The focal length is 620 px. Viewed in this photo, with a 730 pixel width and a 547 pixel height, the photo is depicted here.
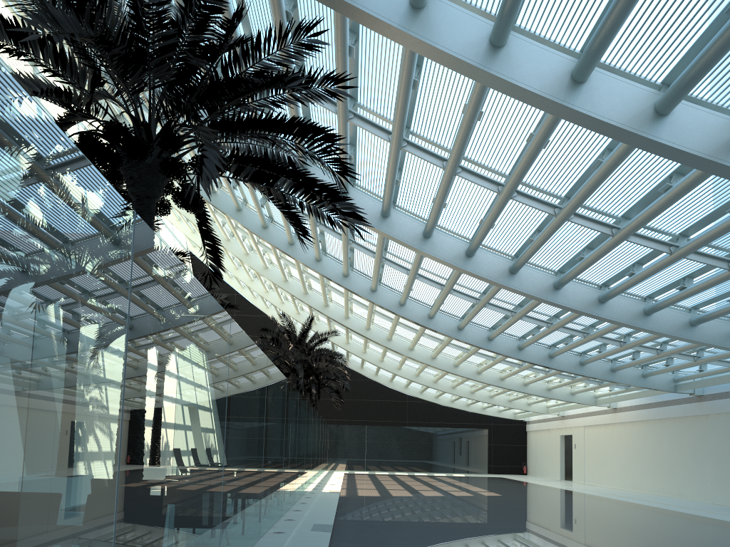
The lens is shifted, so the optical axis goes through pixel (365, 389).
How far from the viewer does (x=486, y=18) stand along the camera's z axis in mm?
6863

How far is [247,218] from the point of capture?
18.9m

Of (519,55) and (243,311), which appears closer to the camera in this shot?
(519,55)

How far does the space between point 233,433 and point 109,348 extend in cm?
353

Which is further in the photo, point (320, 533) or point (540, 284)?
point (540, 284)

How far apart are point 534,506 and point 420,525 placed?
18.7 feet

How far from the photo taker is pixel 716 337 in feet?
41.6

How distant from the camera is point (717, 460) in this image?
705 inches

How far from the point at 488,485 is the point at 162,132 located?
69.9ft

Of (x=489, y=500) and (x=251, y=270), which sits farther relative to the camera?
(x=251, y=270)

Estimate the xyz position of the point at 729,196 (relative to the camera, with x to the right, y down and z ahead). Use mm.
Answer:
(4897, -2582, 8347)

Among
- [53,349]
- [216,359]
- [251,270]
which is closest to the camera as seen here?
[53,349]

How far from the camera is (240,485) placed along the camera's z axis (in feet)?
23.6

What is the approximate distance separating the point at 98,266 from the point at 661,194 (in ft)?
27.2

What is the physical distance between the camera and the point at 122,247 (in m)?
3.34

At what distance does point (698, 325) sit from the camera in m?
12.7

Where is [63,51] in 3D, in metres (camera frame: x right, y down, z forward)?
(-2.98, -3.35, 6.16)

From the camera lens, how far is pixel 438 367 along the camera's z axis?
2477 cm

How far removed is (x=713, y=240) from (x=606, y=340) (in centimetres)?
713

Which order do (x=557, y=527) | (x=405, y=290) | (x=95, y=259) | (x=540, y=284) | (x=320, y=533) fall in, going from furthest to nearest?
(x=405, y=290) > (x=540, y=284) > (x=557, y=527) > (x=320, y=533) > (x=95, y=259)

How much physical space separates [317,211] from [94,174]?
5.61m

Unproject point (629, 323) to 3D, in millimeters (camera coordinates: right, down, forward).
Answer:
(5379, -1347, 12659)

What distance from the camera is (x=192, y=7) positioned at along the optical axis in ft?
22.8
